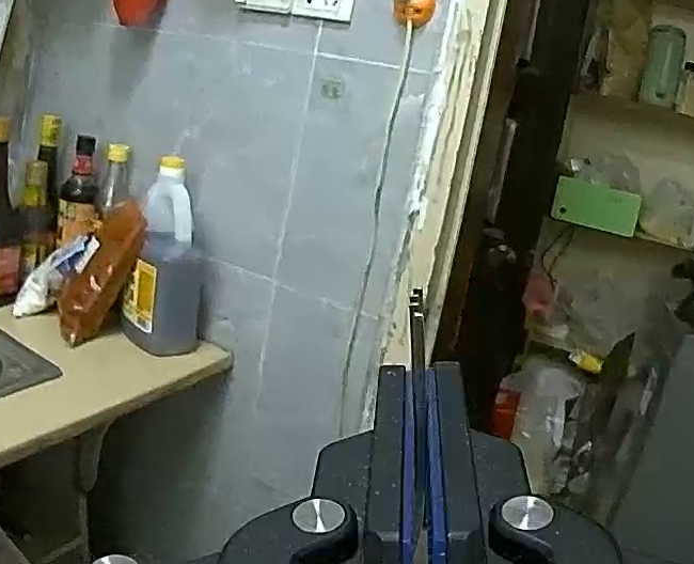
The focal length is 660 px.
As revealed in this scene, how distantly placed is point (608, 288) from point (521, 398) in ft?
1.55

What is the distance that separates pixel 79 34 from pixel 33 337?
48.9 centimetres

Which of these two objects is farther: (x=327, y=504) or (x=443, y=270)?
(x=443, y=270)

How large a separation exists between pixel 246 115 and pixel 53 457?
593 mm

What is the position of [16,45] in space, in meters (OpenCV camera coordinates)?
(-0.565, -0.379, 0.953)

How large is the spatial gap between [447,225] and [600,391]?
3.552 ft

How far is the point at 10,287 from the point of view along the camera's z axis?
863mm

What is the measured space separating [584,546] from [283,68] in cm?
78.9

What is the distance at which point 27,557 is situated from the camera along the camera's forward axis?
866 mm

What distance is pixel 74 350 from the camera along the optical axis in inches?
31.26

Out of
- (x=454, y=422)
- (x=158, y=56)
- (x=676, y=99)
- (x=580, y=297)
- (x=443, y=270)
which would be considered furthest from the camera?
(x=580, y=297)

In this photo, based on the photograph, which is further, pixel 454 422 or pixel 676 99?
pixel 676 99

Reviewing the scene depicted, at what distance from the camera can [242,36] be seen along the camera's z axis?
31.96 inches

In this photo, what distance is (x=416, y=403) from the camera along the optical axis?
112 mm

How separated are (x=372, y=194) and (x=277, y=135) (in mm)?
150

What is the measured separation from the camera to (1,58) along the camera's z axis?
0.94 metres

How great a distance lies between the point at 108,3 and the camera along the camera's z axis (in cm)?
91.2

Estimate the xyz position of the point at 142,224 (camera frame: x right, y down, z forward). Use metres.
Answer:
(-0.262, -0.069, 0.812)

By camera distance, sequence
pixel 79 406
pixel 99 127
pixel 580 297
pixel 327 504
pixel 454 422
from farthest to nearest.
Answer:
pixel 580 297, pixel 99 127, pixel 79 406, pixel 454 422, pixel 327 504

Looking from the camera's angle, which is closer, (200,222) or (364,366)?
(364,366)

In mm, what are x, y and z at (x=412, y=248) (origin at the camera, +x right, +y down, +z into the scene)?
(77, -39, 774)

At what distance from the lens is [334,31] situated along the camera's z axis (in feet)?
2.48

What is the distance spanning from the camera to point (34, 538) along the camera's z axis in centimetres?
90.6
